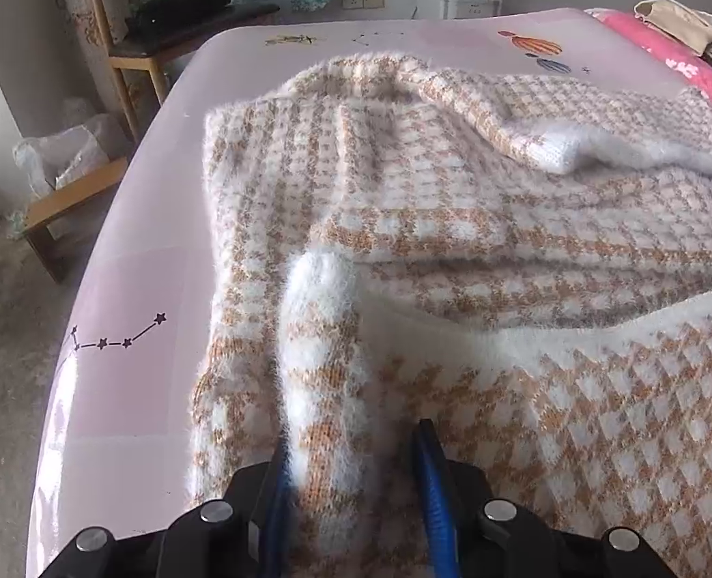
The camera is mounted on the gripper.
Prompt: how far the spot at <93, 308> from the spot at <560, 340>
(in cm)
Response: It's about 19.9 centimetres.

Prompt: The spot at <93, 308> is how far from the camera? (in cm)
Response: Its depth is about 17.4 centimetres.

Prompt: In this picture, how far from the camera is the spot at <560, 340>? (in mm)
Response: Estimated at 123 millimetres.

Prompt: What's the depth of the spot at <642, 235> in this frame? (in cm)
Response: About 14.2 centimetres from the camera.

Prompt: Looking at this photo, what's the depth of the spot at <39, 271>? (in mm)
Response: Depth: 893 millimetres.

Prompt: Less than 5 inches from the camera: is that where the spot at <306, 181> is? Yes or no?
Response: No

